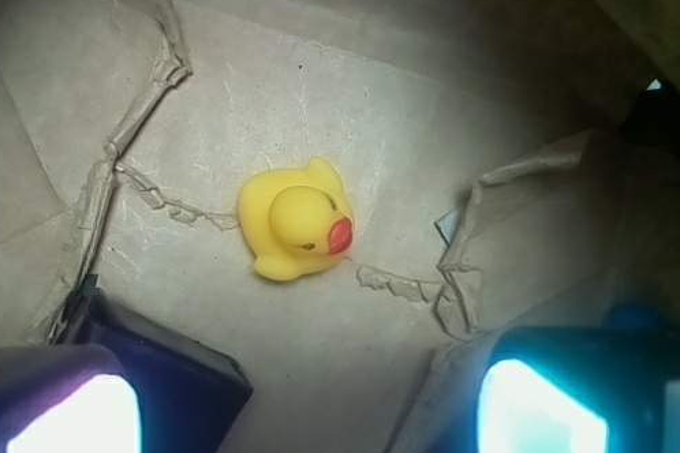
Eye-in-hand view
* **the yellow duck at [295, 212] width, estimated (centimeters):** 3
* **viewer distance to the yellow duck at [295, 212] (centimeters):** 11
